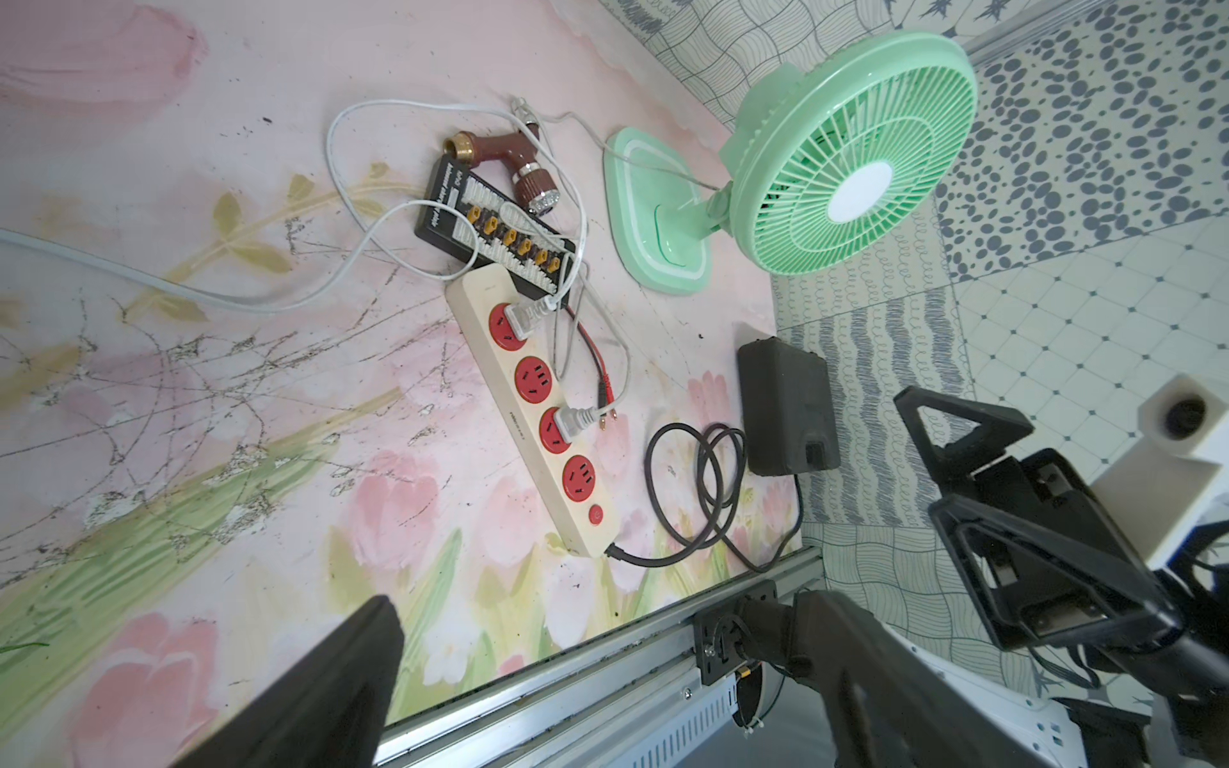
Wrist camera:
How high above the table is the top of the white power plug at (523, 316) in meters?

0.051 metres

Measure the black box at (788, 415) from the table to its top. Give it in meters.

0.065 metres

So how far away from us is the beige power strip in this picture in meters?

0.347 metres

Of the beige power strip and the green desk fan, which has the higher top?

the green desk fan

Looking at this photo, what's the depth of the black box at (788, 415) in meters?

0.631 metres

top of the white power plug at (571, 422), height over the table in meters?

0.062 metres

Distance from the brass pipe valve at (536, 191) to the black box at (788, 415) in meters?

0.461 metres

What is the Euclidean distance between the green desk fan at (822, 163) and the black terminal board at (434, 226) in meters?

0.322 metres

